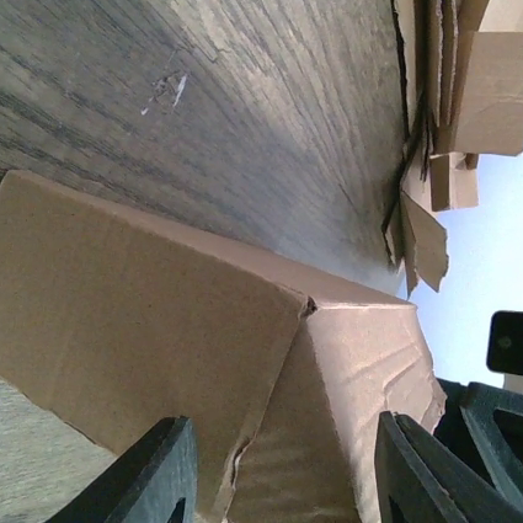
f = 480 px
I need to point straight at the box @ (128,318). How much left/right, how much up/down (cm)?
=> left 3.6 and up 1.4
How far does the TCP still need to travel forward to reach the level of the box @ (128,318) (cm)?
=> 2.4
